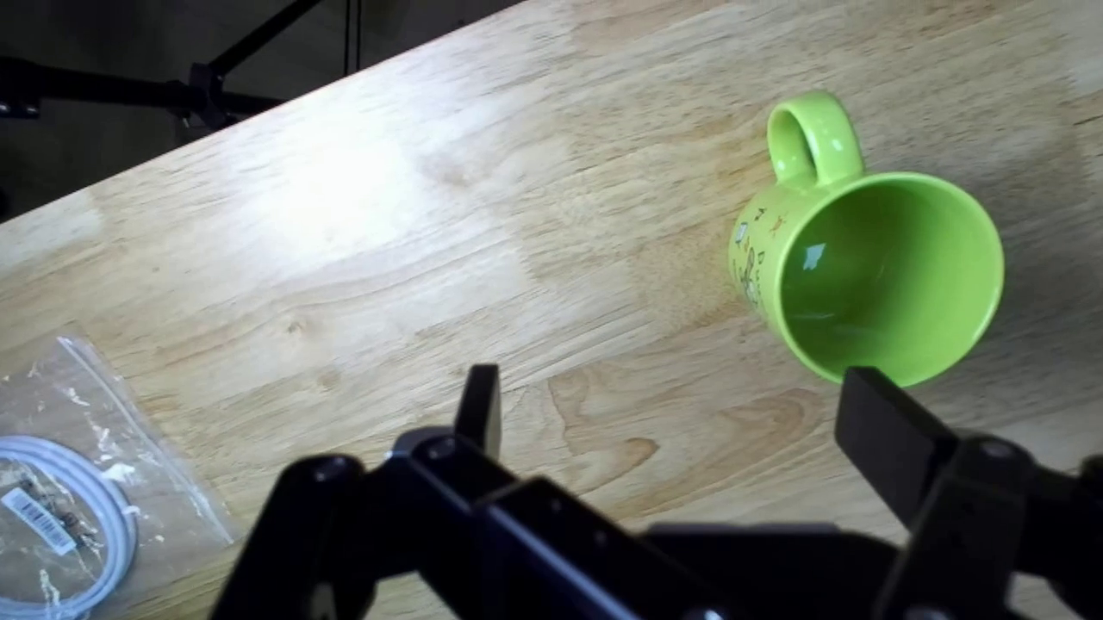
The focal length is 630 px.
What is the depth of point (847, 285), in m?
0.33
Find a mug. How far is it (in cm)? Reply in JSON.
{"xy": [879, 276], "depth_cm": 32.2}
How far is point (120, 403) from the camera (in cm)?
38.2
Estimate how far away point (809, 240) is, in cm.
33.1
